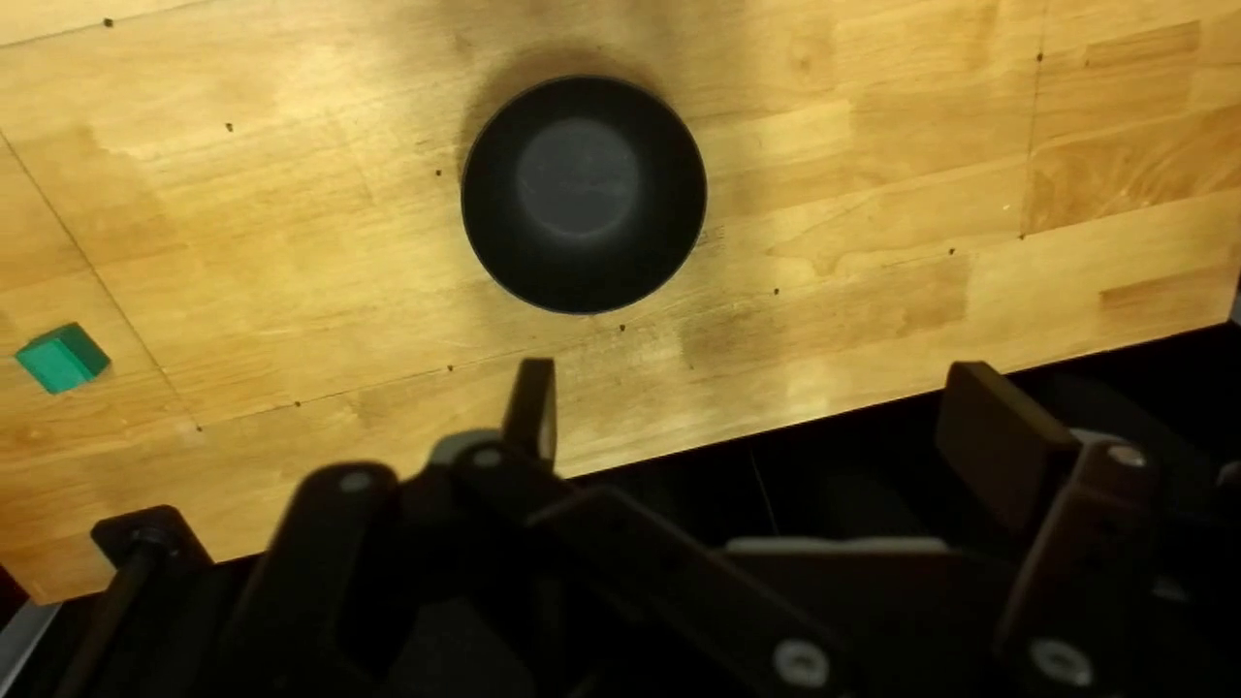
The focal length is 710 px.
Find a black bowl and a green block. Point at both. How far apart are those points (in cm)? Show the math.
Black bowl: at (584, 180), depth: about 52.3 cm
Green block: at (62, 357), depth: about 52.6 cm
Offset across the image: about 40.7 cm
Depth offset = 52.6 - 52.3 = 0.3 cm
Straight-line distance = sqrt(offset across the image^2 + depth offset^2) = sqrt(40.7^2 + 0.3^2) = 40.7 cm
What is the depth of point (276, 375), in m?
0.574
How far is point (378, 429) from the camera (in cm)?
60.7
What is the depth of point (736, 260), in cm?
57.7
